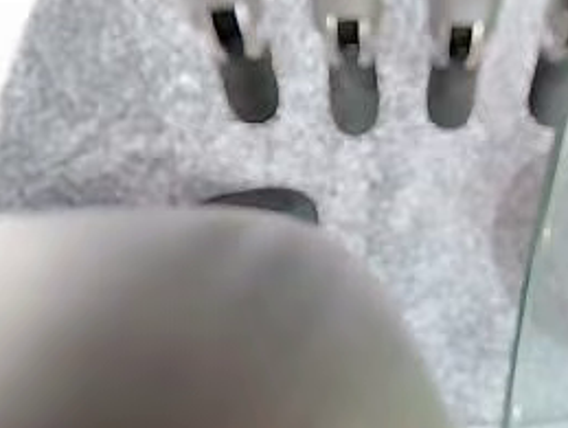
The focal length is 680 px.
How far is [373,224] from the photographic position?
68.8 cm

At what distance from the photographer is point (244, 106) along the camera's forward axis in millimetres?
205

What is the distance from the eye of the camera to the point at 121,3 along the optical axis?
695mm

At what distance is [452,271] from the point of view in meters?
0.68

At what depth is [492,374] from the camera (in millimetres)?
670

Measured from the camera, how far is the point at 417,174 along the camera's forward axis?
691mm

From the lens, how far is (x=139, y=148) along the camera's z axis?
0.69 m

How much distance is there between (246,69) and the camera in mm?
190

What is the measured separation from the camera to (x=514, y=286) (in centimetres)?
67.9
